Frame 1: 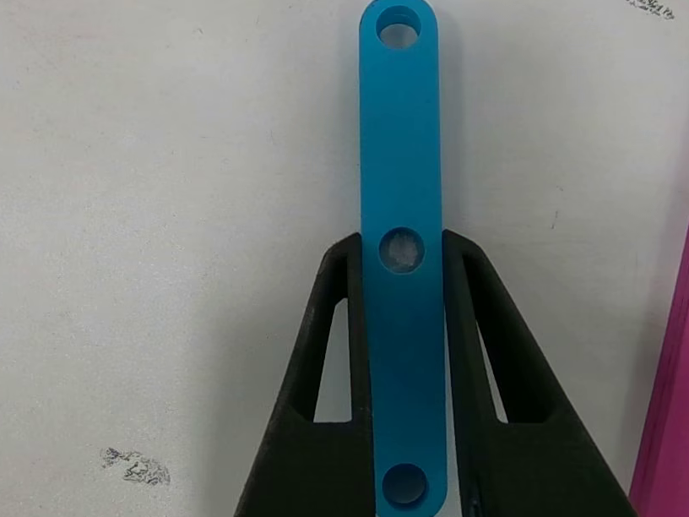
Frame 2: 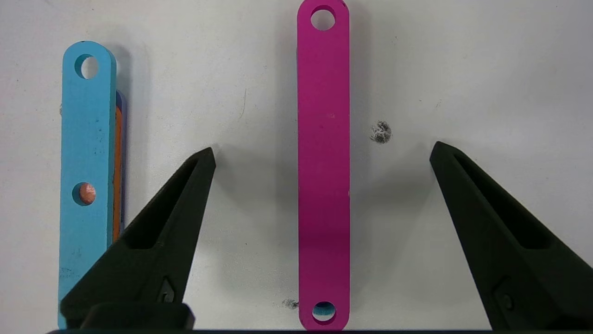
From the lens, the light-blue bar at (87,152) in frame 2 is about 117 mm away.
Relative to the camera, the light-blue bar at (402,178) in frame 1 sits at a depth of 117 mm.
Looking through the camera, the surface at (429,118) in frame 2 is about 124 mm away.
